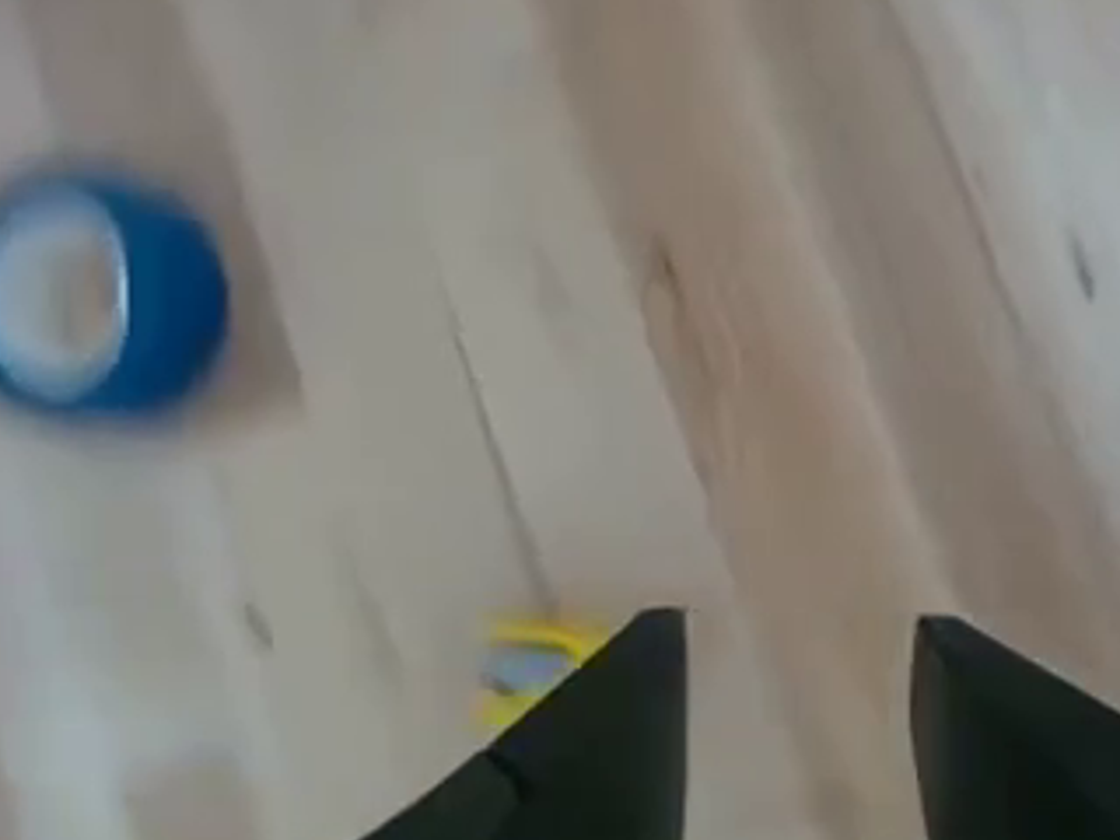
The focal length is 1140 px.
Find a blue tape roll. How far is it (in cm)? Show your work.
Position in the image: (89, 292)
Edge pixels: (91, 166), (91, 418)
Size in the image = 418 − 166 = 252 px
True size ≈ 6.2 cm
Depth = focal length × true size / size in the image = 1140 × 6.2 / 252 = 28.0 cm
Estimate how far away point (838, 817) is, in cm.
25.5
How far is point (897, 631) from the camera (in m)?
0.25
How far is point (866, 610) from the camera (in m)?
0.25
